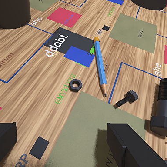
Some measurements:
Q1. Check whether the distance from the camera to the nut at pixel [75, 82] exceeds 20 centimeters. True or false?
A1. False.

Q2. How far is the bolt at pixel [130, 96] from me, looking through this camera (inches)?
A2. It's roughly 4.9 inches from the lens.

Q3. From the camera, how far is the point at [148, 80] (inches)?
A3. Its depth is about 6.0 inches.

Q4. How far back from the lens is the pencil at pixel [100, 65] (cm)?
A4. About 14.1 centimeters.

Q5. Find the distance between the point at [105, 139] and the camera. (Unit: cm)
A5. 10.5 centimeters.

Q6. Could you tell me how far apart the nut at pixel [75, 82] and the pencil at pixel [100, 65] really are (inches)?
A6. roughly 1.6 inches

